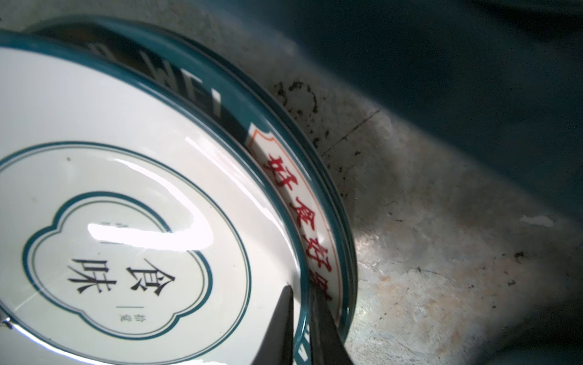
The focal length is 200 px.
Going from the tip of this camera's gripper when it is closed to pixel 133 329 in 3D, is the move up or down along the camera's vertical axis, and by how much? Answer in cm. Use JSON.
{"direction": "down", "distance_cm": 3.3}

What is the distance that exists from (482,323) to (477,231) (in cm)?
5.2

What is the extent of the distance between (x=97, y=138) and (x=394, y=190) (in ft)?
0.406

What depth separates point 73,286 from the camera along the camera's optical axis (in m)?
0.109

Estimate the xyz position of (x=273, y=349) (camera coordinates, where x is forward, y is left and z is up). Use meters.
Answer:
(0.063, 0.008, -0.049)

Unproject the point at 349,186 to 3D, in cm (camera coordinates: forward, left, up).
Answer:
(9.7, -2.4, -0.3)

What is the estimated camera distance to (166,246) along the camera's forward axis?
102 mm

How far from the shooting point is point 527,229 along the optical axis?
8.5 cm

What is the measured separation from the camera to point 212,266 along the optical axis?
0.105 m

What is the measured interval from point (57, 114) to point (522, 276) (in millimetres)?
199

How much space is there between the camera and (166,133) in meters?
0.075

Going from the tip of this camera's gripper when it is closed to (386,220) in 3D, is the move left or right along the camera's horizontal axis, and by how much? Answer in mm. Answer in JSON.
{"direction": "right", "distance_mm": 42}

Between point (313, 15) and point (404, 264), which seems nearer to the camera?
point (313, 15)

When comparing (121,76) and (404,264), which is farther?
(404,264)

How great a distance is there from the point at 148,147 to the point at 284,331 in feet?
0.267

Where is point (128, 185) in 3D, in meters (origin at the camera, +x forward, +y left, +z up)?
(0.090, 0.075, -0.002)

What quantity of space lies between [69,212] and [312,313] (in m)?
0.117

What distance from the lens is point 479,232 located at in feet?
0.294

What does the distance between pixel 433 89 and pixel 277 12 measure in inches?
2.60

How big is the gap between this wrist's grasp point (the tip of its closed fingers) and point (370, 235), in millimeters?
45

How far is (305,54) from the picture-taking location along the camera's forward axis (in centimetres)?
8.3

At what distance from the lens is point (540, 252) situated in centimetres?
8.6

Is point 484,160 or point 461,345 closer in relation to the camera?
point 484,160

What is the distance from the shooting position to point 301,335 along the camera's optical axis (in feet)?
0.218

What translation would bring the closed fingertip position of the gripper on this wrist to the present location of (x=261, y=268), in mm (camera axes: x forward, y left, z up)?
(6, 18, 10)
